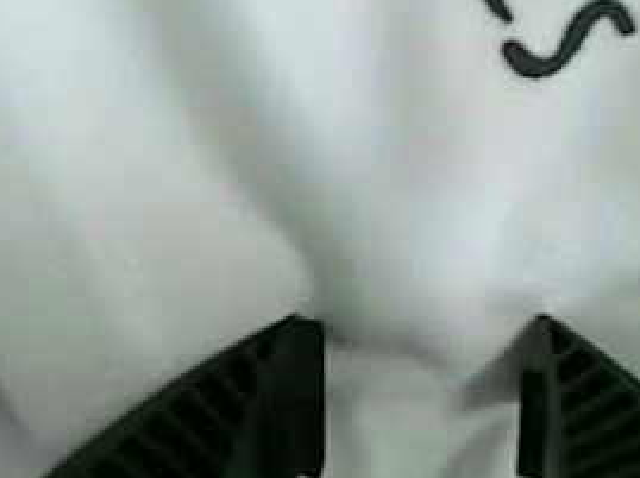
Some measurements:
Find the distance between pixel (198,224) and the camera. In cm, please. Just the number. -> 14.1
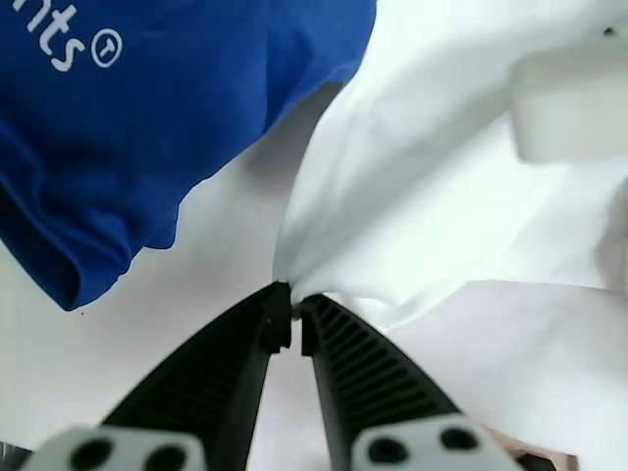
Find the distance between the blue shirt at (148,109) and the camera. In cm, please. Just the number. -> 14.2
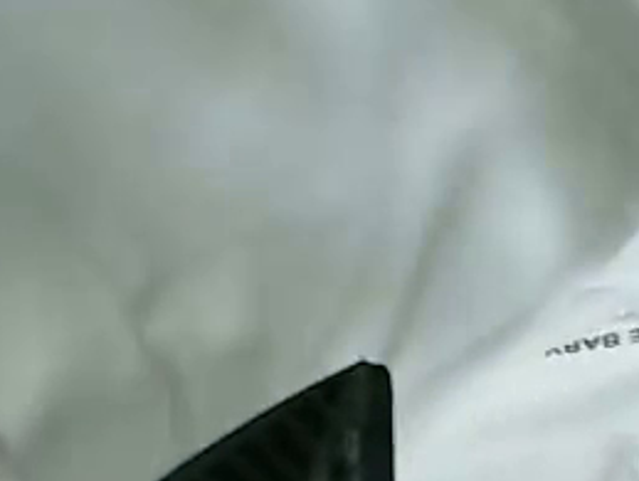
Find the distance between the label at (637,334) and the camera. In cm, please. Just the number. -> 18.8
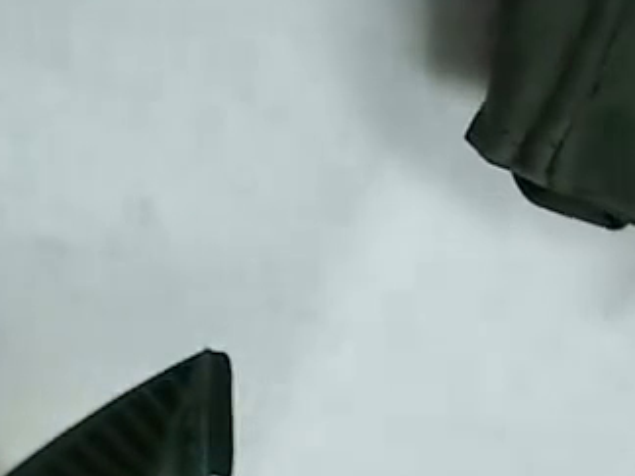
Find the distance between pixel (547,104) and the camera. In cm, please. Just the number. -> 16.5
